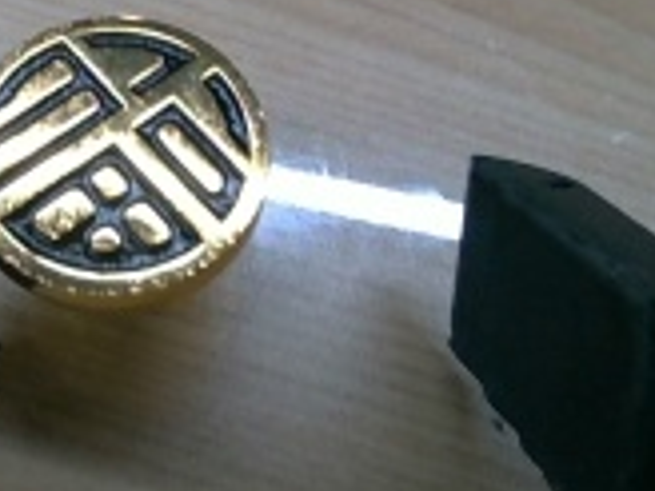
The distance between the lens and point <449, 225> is 12.6 cm.
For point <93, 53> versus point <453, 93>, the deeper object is point <453, 93>.
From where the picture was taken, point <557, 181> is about 9.2 cm away.
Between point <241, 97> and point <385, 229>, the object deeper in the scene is point <385, 229>.
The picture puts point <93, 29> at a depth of 9.4 cm.
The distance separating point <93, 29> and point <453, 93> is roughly 5.9 cm.
